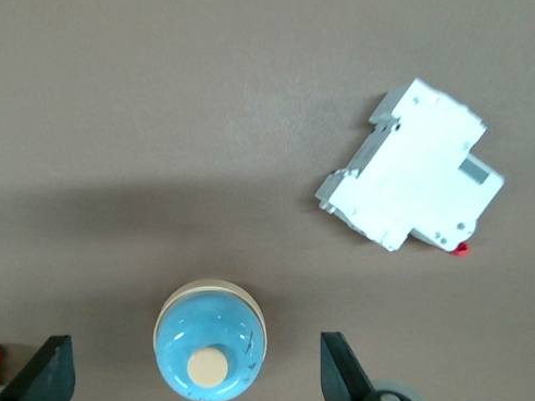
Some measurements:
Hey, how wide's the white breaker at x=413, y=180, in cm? 6.6 centimetres
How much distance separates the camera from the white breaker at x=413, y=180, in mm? 204 millimetres
